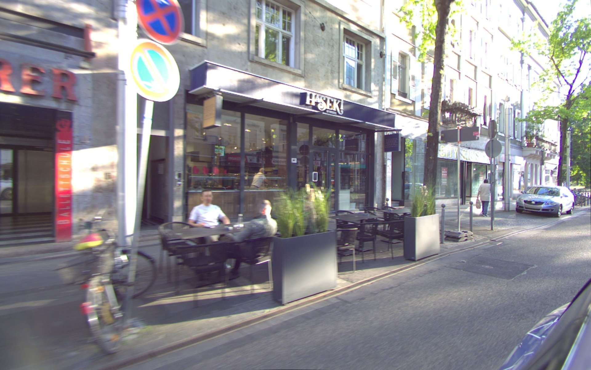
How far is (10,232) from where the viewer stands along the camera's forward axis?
725cm

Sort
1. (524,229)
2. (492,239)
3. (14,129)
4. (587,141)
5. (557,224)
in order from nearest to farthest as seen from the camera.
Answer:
(492,239) → (14,129) → (524,229) → (557,224) → (587,141)

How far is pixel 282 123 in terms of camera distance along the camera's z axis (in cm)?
1093

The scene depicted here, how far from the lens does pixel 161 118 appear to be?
7822 mm

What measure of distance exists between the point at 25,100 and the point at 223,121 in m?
4.92

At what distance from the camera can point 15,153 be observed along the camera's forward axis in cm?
1032

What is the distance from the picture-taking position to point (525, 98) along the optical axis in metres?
27.6

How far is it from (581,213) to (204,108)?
18.8 m

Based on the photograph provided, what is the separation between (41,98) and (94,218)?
4386 mm

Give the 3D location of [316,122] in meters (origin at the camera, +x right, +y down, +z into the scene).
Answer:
(0.95, -2.15, 11.49)

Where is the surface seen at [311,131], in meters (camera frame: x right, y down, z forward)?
(0.89, -2.14, 13.53)

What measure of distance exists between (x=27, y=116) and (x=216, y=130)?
5.73 meters

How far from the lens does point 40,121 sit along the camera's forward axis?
7824 millimetres

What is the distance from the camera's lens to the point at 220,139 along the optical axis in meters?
15.2

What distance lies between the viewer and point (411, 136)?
15.0 meters

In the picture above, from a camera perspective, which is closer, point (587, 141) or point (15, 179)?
point (15, 179)

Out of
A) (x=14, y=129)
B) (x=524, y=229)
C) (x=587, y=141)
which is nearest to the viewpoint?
(x=14, y=129)

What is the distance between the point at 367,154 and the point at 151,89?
11.5 m

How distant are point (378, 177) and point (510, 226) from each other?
5097 millimetres

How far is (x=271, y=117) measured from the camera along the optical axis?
10.8 meters

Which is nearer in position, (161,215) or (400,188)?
(161,215)

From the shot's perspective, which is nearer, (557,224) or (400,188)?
(557,224)

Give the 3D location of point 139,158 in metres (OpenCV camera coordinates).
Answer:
(-5.50, -0.81, 11.08)
